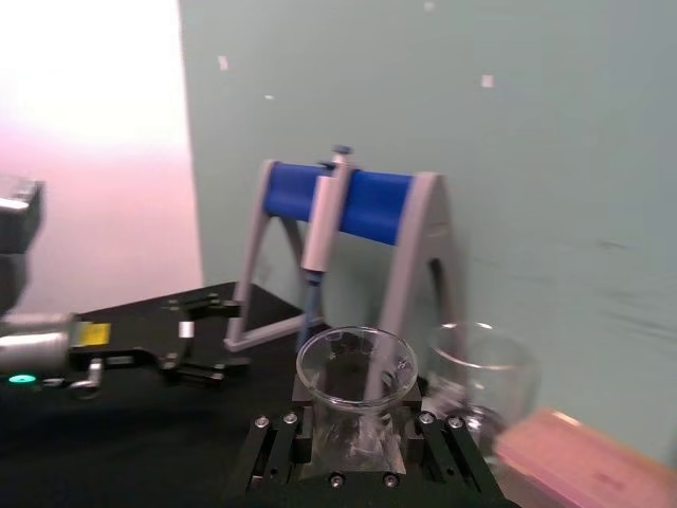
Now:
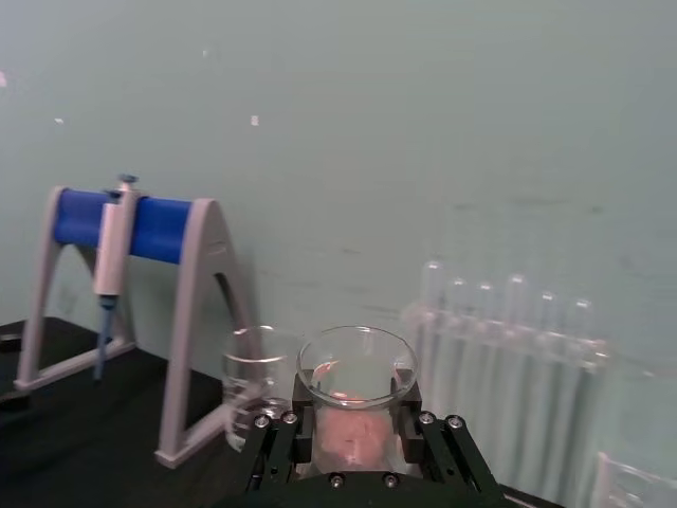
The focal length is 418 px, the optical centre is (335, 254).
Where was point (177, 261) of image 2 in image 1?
[391, 241]
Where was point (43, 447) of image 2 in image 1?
[251, 409]
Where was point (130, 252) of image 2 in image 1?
[340, 228]
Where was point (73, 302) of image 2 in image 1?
[269, 271]
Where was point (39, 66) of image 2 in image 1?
[258, 46]
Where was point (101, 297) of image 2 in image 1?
[304, 272]
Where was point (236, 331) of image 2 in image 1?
[445, 324]
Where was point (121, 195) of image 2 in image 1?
[335, 167]
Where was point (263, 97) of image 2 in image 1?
[504, 51]
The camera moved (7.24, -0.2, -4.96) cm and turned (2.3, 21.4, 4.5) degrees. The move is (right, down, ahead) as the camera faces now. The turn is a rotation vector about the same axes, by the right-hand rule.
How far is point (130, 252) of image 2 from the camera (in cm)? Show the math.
In image 1: (340, 228)
Lens distortion: small
Without the rotation = (340, 228) rotated by (-2.3, -21.4, -4.5) degrees = (176, 250)
Parallax in x = 176 - 130 = 46 px
Pixels from centre = 176 - 335 = -159 px
Depth = (focal length * move right - pixels from centre * move ahead) / parallax = (418 * 7.24 - (-159) * (-4.96)) / 46 = (3026.32 - 788.64) / 46 = 2237.68 / 46 = 48.6 cm
